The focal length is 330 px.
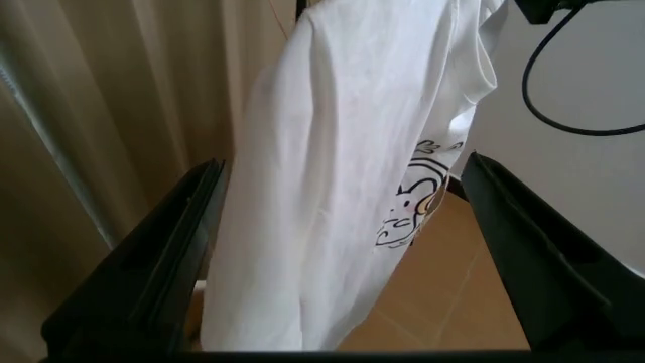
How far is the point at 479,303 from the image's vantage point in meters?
1.36

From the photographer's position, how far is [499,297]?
53.93 inches

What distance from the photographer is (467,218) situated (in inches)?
66.85
